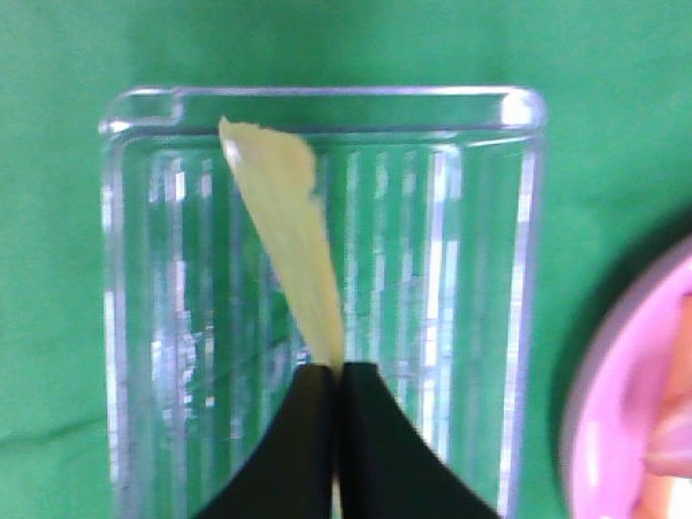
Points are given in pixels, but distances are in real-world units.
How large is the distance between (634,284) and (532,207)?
0.050m

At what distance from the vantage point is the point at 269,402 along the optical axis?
0.853 feet

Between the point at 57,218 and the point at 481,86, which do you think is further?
the point at 481,86

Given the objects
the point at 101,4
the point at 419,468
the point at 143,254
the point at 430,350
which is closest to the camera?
the point at 419,468

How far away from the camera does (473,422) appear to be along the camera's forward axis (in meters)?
0.283

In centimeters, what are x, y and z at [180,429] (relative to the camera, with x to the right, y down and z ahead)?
(-6.3, 6.5, 25.4)

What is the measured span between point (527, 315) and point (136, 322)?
15.5 centimetres

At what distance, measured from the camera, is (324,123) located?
0.241 meters

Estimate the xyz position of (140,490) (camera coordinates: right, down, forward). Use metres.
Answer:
(-0.078, 0.088, 0.256)

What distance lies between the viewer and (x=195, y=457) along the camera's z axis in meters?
0.258

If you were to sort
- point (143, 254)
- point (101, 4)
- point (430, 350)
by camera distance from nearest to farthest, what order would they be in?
point (101, 4)
point (143, 254)
point (430, 350)

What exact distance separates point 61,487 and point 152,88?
5.94 inches

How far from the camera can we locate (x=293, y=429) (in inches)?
3.66

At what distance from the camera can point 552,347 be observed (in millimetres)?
284

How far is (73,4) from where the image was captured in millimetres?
215

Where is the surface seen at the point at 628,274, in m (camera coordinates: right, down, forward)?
(0.118, 0.006, 0.283)

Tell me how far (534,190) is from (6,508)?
0.233 metres

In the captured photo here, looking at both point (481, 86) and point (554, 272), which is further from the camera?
point (554, 272)

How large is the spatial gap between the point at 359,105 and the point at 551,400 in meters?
0.151

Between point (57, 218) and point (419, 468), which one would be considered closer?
point (419, 468)

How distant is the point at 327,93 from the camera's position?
23.8 cm

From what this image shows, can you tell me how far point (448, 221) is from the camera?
0.854ft

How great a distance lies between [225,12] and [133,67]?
0.036m
